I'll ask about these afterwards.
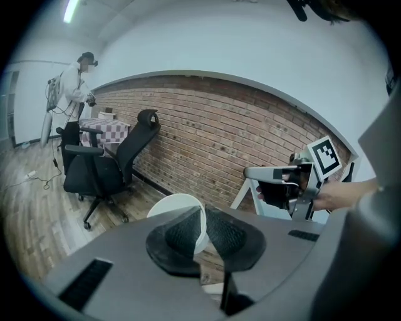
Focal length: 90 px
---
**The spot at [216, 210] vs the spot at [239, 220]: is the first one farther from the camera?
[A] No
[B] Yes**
B

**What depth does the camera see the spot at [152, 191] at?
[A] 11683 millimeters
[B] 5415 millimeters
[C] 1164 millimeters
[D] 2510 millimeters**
C

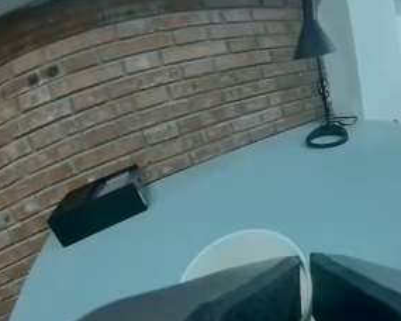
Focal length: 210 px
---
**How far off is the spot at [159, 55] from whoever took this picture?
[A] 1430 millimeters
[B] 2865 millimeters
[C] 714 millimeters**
C

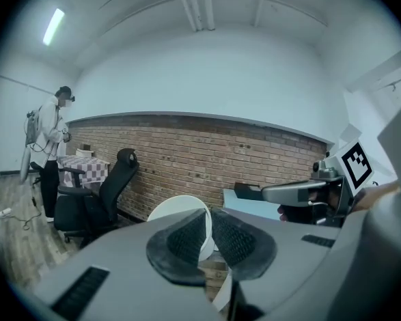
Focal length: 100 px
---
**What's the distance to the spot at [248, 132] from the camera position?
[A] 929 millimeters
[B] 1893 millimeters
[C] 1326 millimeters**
A

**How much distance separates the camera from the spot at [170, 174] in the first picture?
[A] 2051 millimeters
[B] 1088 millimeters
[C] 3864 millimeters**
B

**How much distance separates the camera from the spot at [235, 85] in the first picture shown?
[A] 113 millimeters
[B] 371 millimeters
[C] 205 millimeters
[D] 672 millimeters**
D

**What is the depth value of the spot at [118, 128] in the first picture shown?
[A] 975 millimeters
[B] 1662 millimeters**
A

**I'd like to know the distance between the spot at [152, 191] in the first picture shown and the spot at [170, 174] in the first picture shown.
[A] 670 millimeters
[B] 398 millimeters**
B

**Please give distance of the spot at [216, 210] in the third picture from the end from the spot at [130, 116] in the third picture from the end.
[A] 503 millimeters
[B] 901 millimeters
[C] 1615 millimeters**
C

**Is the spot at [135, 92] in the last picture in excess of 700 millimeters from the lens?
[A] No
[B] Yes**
B

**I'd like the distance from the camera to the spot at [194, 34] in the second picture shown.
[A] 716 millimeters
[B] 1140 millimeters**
A

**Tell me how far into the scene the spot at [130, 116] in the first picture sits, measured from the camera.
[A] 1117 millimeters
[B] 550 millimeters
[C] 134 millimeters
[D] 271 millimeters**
A

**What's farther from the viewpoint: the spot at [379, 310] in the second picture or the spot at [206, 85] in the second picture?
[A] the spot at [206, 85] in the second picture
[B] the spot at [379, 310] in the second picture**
A

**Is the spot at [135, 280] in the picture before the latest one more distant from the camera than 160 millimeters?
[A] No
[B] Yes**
B

